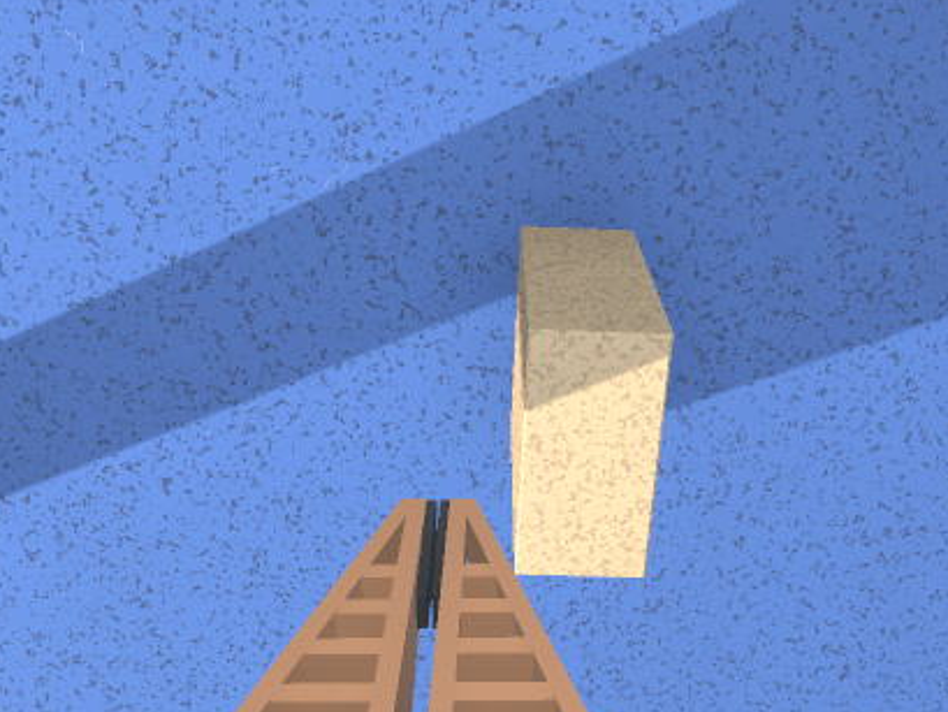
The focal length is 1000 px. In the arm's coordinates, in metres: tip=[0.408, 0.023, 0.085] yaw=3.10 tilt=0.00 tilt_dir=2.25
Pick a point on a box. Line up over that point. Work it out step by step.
Box: pixel (585, 402)
Where the gripper would land: (466, 216)
Gap right in the image ≈ 0.032 m
Gap up in the image ≈ -0.023 m
Image right, in the arm's axes = (cos(yaw), sin(yaw)) = (cos(3.10), sin(3.10)) = (-0.999, 0.042)
Image up, in the arm's axes = (-sin(yaw), cos(yaw)) = (-0.042, -0.999)
Move = gap right * image right + gap up * image up = 0.032 * (-0.999, 0.042) + (-0.023) * (-0.042, -0.999) = (-0.031, 0.024) m
Goal = tip + move = (0.408, 0.023) + (-0.031, 0.024) = (0.377, 0.047) m
Distance to move = sqrt((-0.031)^2 + 0.024^2) = 0.039 m
Lined up before moving (within 0.02 m)? 0.039 >= 0.02, so no
